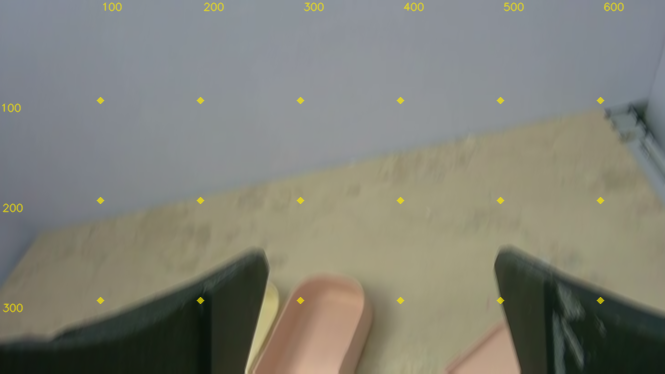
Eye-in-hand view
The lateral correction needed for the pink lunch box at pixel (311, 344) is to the left.
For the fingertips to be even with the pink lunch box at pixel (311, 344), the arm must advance 113 mm.
